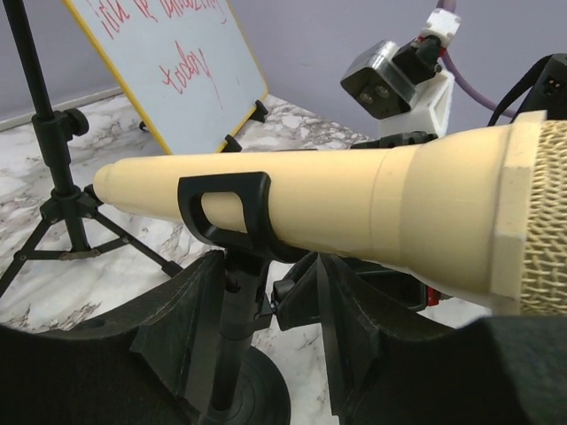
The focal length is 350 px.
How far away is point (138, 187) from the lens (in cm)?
16.1

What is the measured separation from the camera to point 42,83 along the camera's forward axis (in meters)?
0.24

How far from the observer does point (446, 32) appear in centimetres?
19.6

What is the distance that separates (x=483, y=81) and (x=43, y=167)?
0.68 m

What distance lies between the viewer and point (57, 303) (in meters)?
0.32

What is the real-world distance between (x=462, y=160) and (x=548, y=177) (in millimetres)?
18

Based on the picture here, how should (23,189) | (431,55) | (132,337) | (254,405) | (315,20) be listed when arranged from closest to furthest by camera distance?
(132,337) < (431,55) < (254,405) < (23,189) < (315,20)

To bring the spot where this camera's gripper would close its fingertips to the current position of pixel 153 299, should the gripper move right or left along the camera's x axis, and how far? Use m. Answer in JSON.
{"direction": "left", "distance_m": 0.028}

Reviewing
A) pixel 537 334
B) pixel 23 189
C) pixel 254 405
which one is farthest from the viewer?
pixel 23 189

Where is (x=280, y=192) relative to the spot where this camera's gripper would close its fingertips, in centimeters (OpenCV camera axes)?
(0.5, -2.7, -3.4)

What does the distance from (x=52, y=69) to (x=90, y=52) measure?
0.07m

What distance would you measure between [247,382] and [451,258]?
0.25 meters

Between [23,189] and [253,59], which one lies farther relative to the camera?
[253,59]

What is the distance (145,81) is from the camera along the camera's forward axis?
40.6cm

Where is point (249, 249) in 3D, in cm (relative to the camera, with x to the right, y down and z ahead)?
(-1.4, 1.2, 13.2)

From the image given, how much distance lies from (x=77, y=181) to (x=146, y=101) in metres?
0.14

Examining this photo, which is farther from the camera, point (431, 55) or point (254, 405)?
point (254, 405)

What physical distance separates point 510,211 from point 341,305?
0.05 m

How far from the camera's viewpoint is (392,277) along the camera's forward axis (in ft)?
0.65

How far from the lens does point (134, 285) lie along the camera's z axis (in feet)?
1.13

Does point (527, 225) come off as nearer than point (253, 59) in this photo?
Yes

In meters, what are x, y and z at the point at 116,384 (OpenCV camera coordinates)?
(-0.028, 0.028, 0.057)

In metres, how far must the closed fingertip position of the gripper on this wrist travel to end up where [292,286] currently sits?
0.06

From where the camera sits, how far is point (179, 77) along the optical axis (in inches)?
18.13

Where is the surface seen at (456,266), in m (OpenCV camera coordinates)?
(0.042, 0.012, 0.085)

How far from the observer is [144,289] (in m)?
0.34

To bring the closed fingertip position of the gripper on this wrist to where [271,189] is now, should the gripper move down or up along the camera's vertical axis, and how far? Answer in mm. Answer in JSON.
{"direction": "up", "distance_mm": 28}
